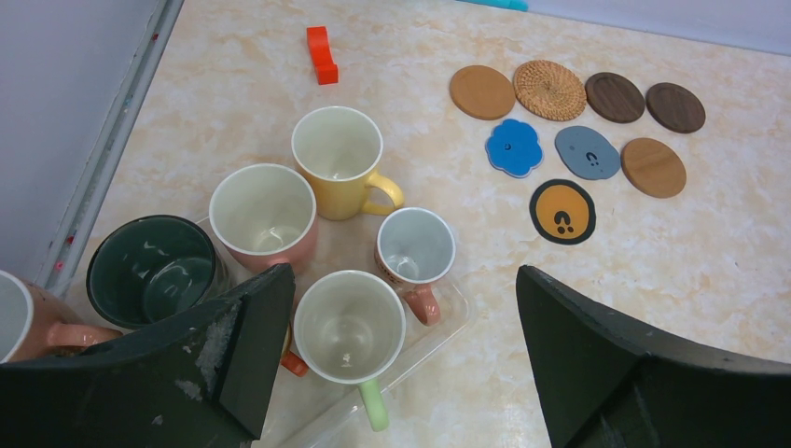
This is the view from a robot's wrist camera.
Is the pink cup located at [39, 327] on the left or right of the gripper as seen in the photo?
Looks like left.
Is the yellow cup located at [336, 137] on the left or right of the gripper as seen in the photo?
Looks like left.
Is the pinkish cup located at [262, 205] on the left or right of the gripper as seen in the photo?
Looks like left.
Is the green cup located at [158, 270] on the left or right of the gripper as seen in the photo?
Looks like left.
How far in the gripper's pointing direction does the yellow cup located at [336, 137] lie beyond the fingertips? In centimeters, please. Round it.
The yellow cup located at [336, 137]: 24 cm.
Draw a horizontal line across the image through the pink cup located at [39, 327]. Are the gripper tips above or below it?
In the image, the gripper tips are above the pink cup located at [39, 327].
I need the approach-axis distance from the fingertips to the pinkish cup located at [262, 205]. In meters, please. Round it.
0.18 m.
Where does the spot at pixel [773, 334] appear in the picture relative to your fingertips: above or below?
In the picture, the spot at pixel [773, 334] is below the fingertips.
